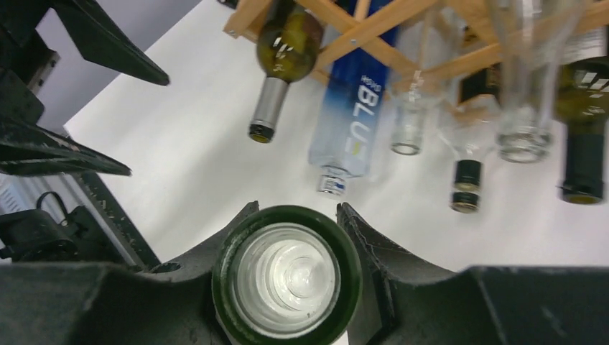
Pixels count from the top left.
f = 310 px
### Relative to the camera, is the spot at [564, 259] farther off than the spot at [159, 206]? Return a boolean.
false

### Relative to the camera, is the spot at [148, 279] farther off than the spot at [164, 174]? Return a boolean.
false

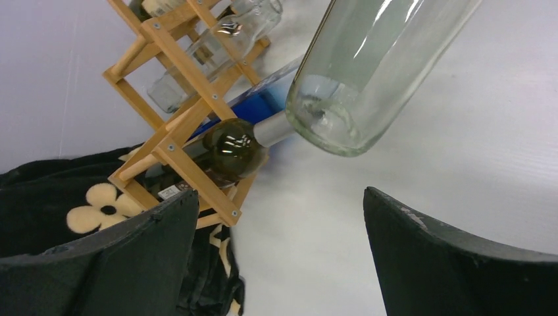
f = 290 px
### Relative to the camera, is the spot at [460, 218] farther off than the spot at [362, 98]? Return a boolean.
true

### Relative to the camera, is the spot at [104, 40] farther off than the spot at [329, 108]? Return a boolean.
true

